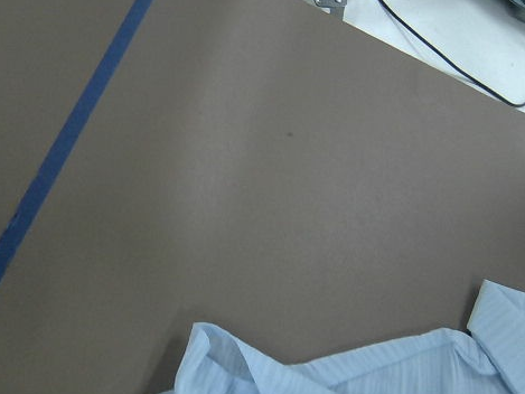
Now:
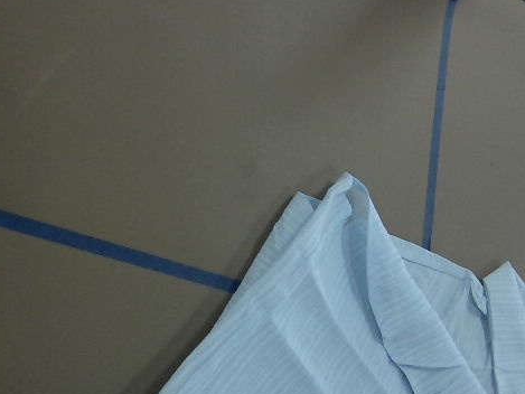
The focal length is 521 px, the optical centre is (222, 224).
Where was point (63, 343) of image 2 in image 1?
out of view
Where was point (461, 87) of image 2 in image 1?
out of view
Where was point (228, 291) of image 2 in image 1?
out of view
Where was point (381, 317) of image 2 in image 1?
out of view
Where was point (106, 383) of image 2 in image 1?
out of view
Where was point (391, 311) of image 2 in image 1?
out of view
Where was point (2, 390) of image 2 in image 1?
out of view
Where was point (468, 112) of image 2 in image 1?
out of view
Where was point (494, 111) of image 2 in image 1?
out of view
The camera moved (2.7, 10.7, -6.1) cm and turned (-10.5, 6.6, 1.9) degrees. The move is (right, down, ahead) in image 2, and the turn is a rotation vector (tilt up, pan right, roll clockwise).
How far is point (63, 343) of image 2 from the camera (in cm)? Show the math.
In image 1: out of view, so can't triangulate
Depth by eye ~ 30.5 cm
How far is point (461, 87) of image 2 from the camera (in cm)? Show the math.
In image 1: out of view, so can't triangulate
Depth by eye ~ 49.7 cm
